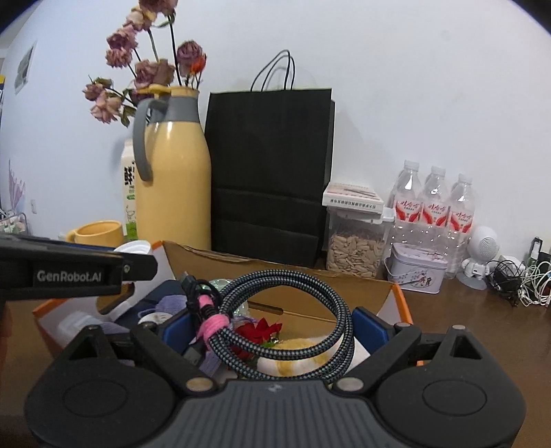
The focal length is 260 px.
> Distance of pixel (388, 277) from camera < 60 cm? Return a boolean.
true
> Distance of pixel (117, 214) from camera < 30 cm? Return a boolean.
false
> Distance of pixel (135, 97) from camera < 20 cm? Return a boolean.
false
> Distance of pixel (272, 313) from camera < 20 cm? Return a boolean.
false
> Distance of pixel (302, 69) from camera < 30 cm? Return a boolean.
false
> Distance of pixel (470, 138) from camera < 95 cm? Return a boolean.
true
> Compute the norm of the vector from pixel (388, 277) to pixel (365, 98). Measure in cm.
It's about 36.9 cm.
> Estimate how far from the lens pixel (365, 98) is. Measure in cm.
It's 44.7 cm away.
